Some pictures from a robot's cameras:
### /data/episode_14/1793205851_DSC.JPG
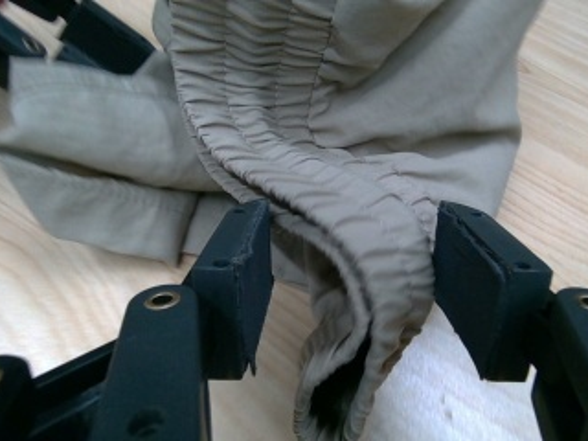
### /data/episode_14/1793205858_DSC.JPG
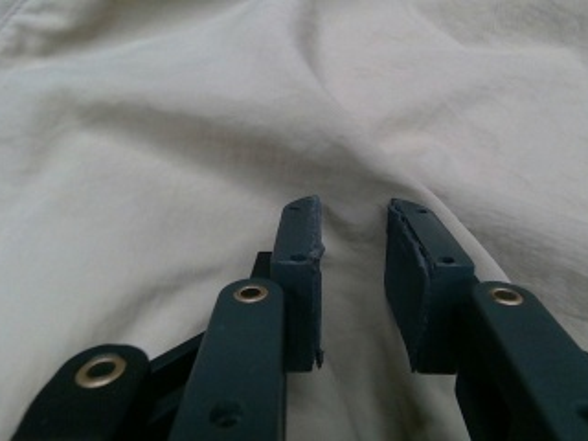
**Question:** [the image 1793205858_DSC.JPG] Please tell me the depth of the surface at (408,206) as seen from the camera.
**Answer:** Somewhere near 10.9 centimetres.

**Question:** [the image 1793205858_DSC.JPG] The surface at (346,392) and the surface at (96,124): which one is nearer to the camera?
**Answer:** The closer one is the surface at (346,392).

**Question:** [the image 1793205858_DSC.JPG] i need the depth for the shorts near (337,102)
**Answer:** 16.3 centimetres from the camera.

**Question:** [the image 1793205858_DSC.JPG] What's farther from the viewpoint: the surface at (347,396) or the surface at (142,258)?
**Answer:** The more distant is the surface at (142,258).

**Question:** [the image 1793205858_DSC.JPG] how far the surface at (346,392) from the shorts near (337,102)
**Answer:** roughly 11.0 centimetres

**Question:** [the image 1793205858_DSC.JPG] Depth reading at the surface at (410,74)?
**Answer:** Around 17.3 centimetres.

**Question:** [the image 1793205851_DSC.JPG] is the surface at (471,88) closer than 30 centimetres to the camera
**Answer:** Yes

